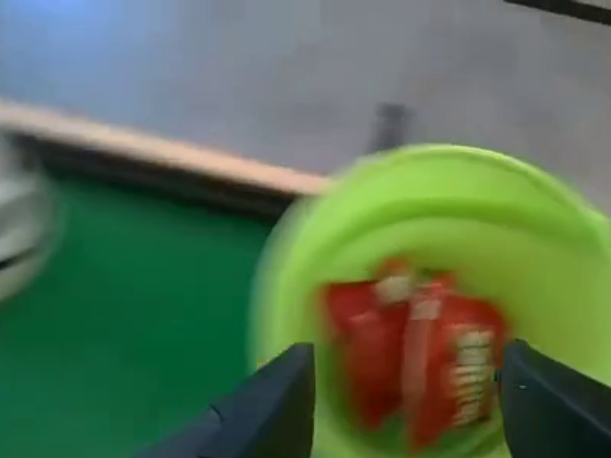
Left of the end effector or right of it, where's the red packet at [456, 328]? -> The red packet at [456, 328]? right.
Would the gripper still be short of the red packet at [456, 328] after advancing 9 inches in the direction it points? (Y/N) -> N
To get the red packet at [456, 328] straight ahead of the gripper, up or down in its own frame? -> Move the gripper down.
